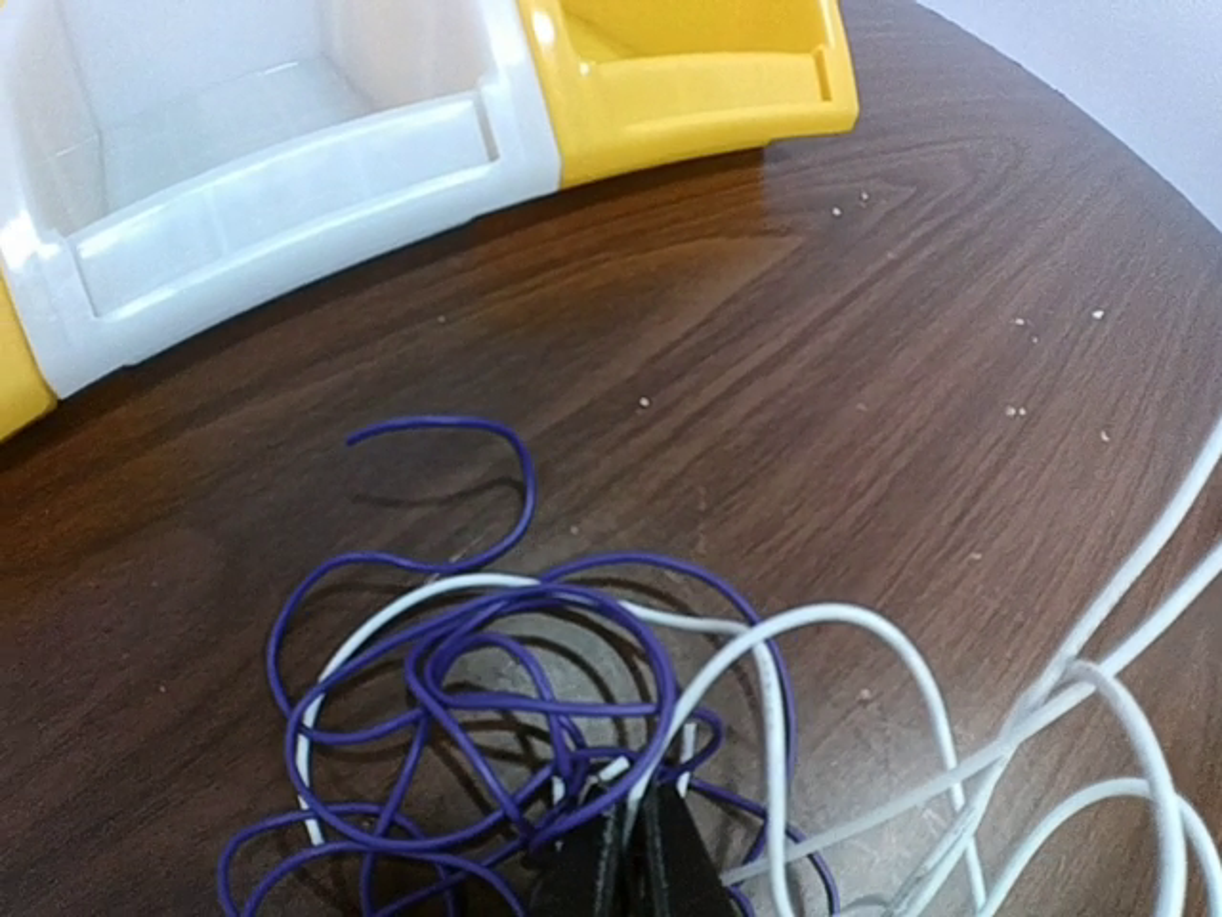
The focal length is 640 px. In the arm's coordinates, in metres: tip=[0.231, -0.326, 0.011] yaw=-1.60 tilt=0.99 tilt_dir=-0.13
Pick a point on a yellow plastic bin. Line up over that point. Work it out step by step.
Yellow plastic bin: pixel (652, 85)
Spot straight below the gripper: (634, 811)
Error right in the image: about -0.002 m
Error up in the image: about 0.158 m
Image right, in the arm's axes = (cos(yaw), sin(yaw)) = (cos(-1.60), sin(-1.60)) = (-0.029, -1.000)
Image up, in the arm's axes = (-sin(yaw), cos(yaw)) = (1.000, -0.029)
Move = error right * image right + error up * image up = -0.002 * (-0.029, -1.000) + 0.158 * (1.000, -0.029) = (0.158, -0.003) m
Target = tip + move = (0.231, -0.326) + (0.158, -0.003) = (0.389, -0.329) m
Distance to move = sqrt(0.158^2 + (-0.003)^2) = 0.158 m
Already lined up (within 0.02 m)? 0.158 >= 0.02, so no
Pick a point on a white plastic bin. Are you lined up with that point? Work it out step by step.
White plastic bin: pixel (210, 153)
Spot straight below the gripper: (634, 811)
Error right in the image: about -0.145 m
Error up in the image: about 0.177 m
Image right, in the arm's axes = (cos(yaw), sin(yaw)) = (cos(-1.60), sin(-1.60)) = (-0.029, -1.000)
Image up, in the arm's axes = (-sin(yaw), cos(yaw)) = (1.000, -0.029)
Move = error right * image right + error up * image up = -0.145 * (-0.029, -1.000) + 0.177 * (1.000, -0.029) = (0.181, 0.140) m
Target = tip + move = (0.231, -0.326) + (0.181, 0.140) = (0.412, -0.186) m
Distance to move = sqrt(0.181^2 + 0.140^2) = 0.229 m
Lined up (within 0.02 m)? 0.229 >= 0.02, so no
